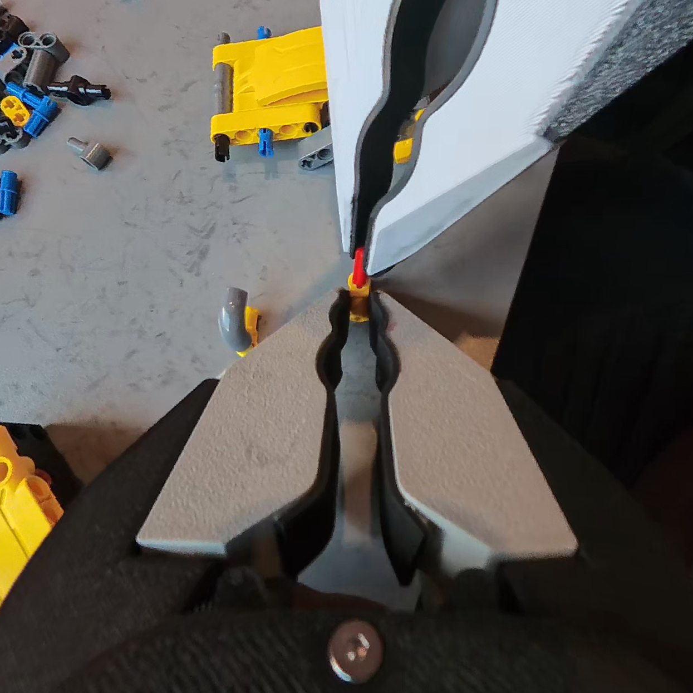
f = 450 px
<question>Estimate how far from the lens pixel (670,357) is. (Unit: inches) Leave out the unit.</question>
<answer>9</answer>
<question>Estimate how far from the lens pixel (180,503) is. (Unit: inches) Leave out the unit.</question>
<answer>3</answer>
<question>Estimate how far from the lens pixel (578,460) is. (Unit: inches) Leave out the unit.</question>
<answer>3</answer>
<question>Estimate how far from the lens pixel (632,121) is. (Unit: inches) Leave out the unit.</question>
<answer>25</answer>
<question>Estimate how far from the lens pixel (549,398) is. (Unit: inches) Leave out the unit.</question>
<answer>9</answer>
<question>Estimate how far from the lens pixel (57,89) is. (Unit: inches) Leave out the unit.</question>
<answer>7</answer>
